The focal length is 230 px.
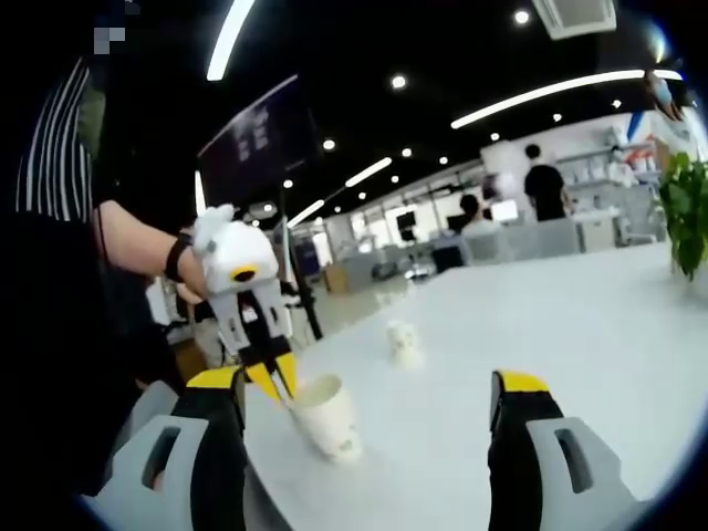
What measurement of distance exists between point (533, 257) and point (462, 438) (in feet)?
3.41

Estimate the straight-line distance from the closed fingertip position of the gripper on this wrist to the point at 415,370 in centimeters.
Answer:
32.5

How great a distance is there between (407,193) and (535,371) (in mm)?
5806

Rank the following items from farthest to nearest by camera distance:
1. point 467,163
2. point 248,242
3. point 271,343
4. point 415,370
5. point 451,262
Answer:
1. point 467,163
2. point 451,262
3. point 415,370
4. point 271,343
5. point 248,242

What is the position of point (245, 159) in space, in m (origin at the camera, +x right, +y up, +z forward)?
(-0.420, 0.378, 0.668)

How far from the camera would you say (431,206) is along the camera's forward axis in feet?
18.26

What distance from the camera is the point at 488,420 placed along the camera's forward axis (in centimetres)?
22.2

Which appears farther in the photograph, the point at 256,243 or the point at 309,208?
the point at 309,208

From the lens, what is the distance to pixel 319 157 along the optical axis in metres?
0.61

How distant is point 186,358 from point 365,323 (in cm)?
138.1

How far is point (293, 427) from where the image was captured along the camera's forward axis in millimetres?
306

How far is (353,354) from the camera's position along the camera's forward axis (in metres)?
0.56

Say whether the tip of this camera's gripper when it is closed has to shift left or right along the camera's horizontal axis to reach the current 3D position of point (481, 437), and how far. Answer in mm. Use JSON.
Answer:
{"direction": "right", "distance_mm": 125}

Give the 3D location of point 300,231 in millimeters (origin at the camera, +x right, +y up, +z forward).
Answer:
(-1620, 920, 5540)

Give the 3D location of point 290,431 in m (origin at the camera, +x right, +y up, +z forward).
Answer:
(-0.122, -0.260, 0.295)

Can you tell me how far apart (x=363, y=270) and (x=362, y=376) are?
5025 mm

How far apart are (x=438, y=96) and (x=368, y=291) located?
4117 mm

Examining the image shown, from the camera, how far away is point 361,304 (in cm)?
435.1

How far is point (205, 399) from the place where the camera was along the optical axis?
0.221 feet

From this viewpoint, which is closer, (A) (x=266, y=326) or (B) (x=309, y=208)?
(A) (x=266, y=326)

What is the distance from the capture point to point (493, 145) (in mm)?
4042

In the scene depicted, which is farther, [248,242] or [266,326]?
[266,326]

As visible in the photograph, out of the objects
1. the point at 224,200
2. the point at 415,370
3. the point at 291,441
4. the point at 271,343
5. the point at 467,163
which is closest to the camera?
the point at 271,343

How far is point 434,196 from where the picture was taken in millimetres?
5520

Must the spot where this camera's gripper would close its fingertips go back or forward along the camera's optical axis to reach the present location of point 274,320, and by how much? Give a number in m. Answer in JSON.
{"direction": "forward", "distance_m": 0.112}

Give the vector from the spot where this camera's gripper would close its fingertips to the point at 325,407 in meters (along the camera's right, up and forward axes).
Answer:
(-0.053, -0.086, 0.080)

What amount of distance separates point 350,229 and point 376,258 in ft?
3.22
